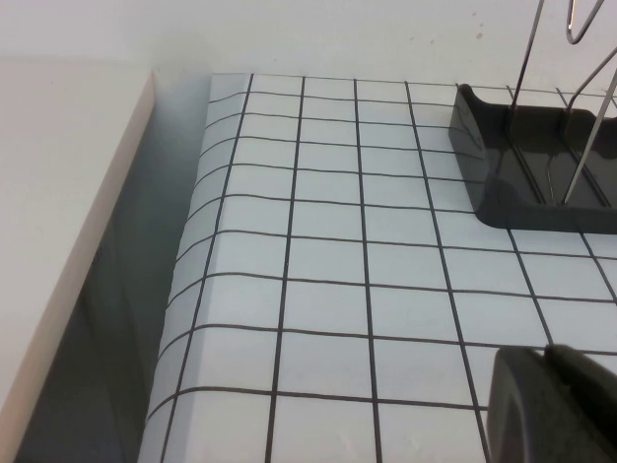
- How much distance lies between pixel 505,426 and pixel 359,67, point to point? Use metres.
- 0.519 m
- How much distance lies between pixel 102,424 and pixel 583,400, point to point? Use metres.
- 0.826 m
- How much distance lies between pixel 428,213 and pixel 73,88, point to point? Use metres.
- 0.332 m
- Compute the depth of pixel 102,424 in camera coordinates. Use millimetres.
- 813 mm
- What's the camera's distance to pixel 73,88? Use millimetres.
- 532 mm
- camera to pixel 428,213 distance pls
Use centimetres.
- 42.9 cm
